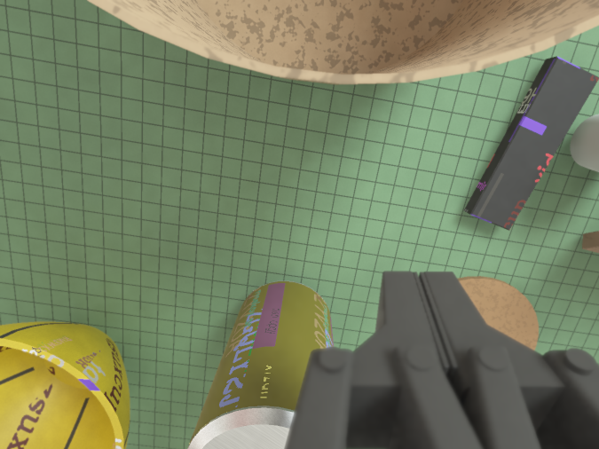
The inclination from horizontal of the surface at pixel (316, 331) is 90 deg.
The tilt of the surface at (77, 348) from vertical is 21 deg.
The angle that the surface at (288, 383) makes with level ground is 90 deg.
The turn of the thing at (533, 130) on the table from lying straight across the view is 69 deg.
